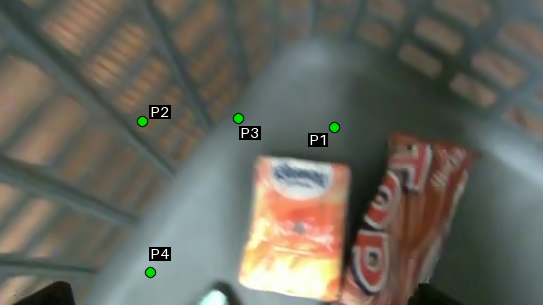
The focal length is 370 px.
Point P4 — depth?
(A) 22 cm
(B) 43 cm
A

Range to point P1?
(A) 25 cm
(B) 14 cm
A

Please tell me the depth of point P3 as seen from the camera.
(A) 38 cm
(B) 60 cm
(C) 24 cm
C

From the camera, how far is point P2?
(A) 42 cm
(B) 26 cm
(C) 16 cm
C

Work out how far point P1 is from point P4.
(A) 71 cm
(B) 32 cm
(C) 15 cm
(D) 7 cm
C

